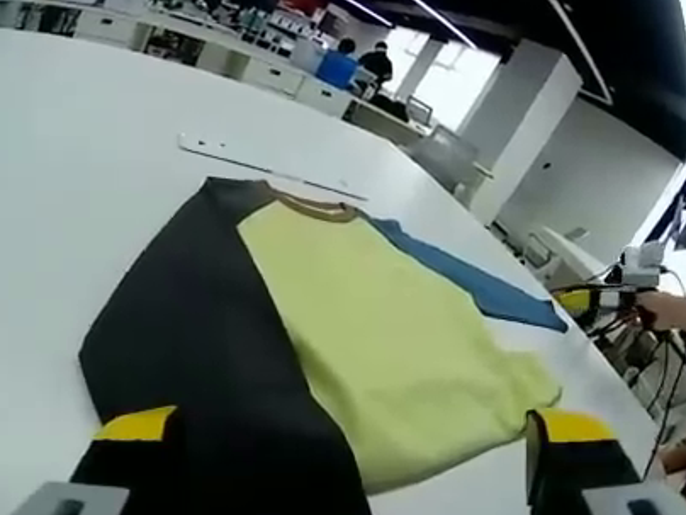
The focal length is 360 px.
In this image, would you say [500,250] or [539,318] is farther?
[500,250]

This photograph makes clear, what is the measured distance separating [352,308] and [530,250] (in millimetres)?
3028

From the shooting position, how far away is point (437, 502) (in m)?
0.17

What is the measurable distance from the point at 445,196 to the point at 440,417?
765 mm

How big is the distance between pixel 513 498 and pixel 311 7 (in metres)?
7.13

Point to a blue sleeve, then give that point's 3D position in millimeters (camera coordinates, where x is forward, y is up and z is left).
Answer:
[471,272], at (523, -23, -196)

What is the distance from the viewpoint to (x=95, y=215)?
8.84 inches

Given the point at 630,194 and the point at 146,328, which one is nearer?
the point at 146,328

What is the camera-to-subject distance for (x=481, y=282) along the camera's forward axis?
508 mm

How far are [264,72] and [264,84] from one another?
81 mm

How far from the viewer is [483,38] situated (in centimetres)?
458.2

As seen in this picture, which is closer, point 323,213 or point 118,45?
point 323,213

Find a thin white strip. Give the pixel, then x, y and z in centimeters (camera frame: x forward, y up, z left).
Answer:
[274,165], at (47.4, 12.6, 9.4)

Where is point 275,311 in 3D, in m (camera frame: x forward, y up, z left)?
(0.212, -0.033, 0.041)

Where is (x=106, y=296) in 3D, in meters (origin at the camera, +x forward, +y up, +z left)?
(0.179, -0.023, 0.142)

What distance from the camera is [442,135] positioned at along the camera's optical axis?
111.54 inches

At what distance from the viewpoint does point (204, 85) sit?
684 millimetres

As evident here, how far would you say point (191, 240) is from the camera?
0.798 feet

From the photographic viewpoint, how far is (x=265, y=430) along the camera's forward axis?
0.476ft
